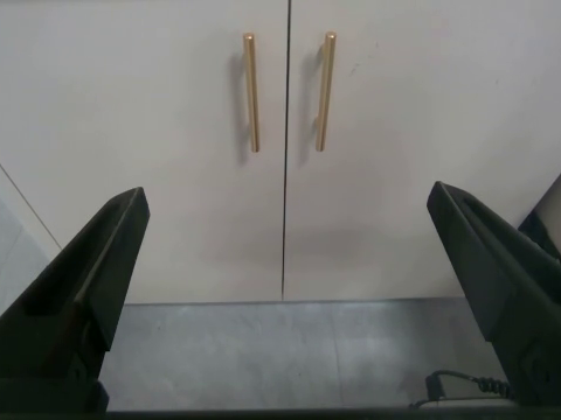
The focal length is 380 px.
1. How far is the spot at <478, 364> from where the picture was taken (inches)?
36.3 inches
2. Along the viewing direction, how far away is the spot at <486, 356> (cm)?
93.5 centimeters
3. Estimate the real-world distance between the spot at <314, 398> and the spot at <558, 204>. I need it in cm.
62.3 centimeters
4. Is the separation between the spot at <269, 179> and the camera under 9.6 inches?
nope
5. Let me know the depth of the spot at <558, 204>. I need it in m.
0.627 meters
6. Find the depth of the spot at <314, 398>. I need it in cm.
86.6 centimeters
